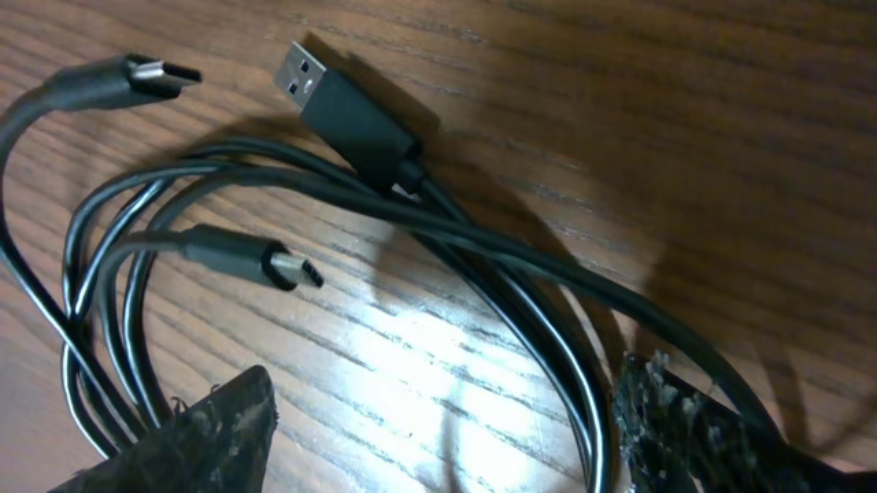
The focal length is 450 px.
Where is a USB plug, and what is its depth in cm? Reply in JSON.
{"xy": [343, 114], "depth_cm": 10.6}
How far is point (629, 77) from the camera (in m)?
0.089
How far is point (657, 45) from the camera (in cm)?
8.6
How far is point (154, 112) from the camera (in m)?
0.129
